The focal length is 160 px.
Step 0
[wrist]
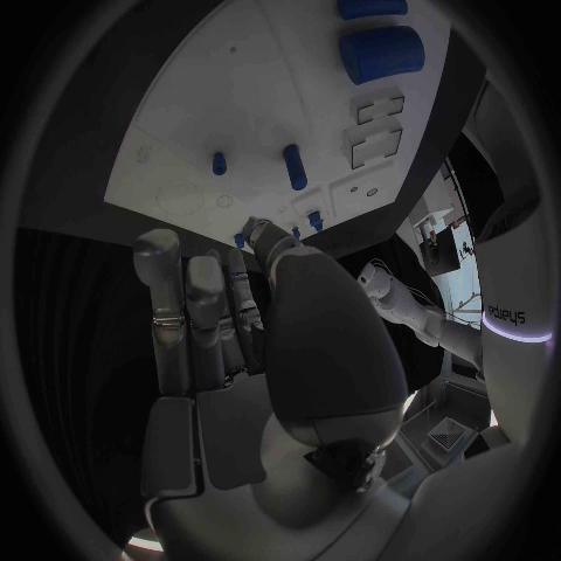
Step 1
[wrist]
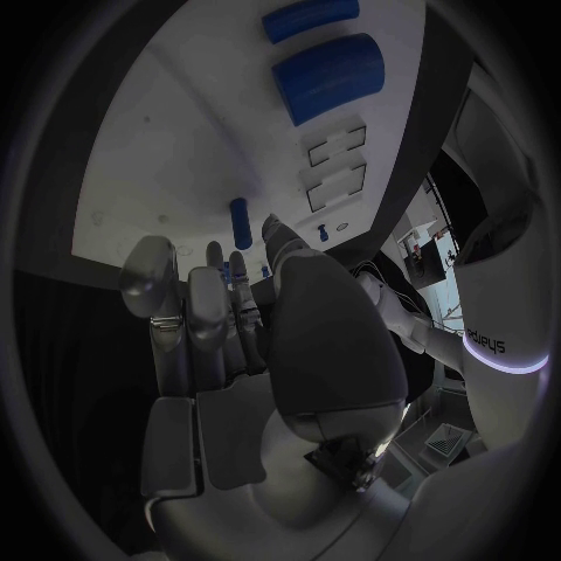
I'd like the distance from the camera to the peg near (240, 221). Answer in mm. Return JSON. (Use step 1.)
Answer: {"result_mm": 135}
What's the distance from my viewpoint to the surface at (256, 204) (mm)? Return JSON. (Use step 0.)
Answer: {"result_mm": 229}
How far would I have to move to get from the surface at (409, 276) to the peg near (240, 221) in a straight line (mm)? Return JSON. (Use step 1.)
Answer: {"result_mm": 1980}
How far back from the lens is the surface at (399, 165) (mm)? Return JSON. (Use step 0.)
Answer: {"result_mm": 192}
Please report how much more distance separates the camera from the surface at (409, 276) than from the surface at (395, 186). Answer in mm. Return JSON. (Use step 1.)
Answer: {"result_mm": 1197}
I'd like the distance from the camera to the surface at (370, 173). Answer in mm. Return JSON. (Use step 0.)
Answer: {"result_mm": 203}
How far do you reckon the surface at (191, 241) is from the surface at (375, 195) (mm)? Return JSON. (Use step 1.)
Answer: {"result_mm": 283}
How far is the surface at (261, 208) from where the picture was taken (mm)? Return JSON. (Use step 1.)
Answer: {"result_mm": 163}
